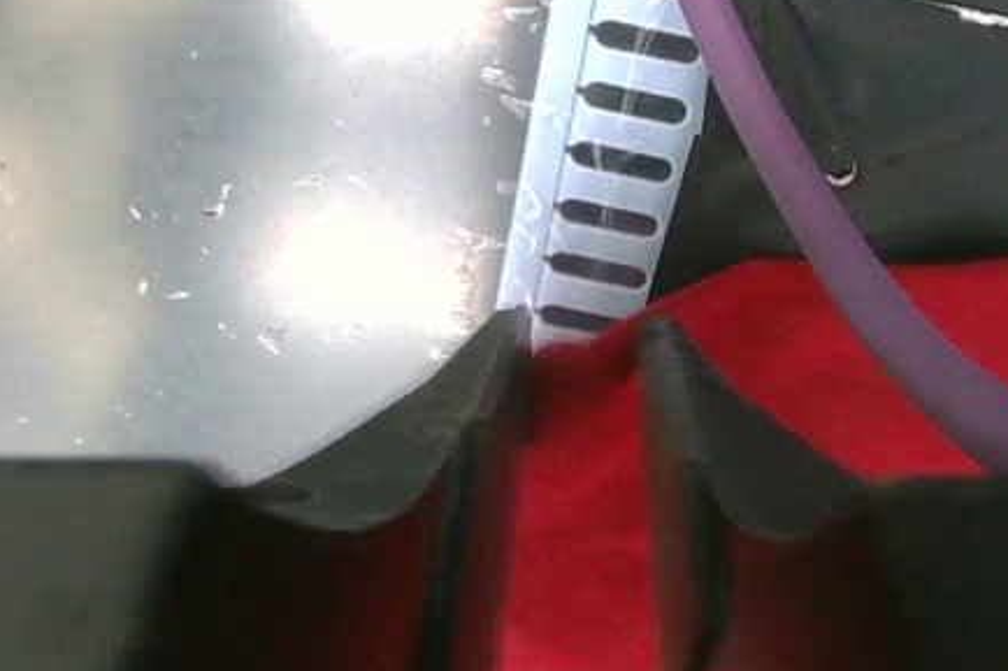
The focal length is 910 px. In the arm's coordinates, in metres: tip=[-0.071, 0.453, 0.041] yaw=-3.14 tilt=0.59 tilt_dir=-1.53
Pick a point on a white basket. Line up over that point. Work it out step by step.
White basket: at (623, 82)
Going straight down, the gripper lands at: (581, 289)
Gap right in the picture: about 0.007 m
Gap up in the picture: about 0.039 m
Picture right, in the arm's axes = (cos(yaw), sin(yaw)) = (cos(-3.14), sin(-3.14)) = (-1.000, -0.002)
Picture up, in the arm's axes = (-sin(yaw), cos(yaw)) = (0.002, -1.000)
Move = gap right * picture right + gap up * picture up = 0.007 * (-1.000, -0.002) + 0.039 * (0.002, -1.000) = (-0.007, -0.039) m
Target = tip + move = (-0.071, 0.453) + (-0.007, -0.039) = (-0.078, 0.414) m
Distance to move = sqrt((-0.007)^2 + (-0.039)^2) = 0.040 m
Lined up already (within 0.02 m)? 0.040 >= 0.02, so no
